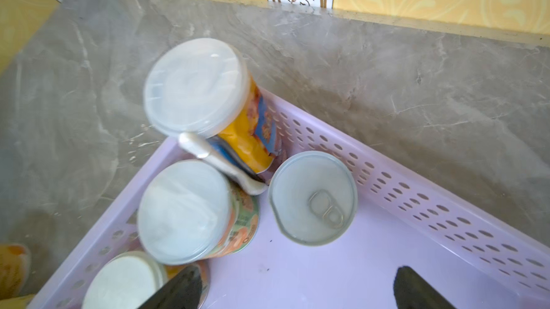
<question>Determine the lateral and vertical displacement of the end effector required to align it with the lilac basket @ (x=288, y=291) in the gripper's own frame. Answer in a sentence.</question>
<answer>Correction is 0.2in to the left and 4.5in down.</answer>
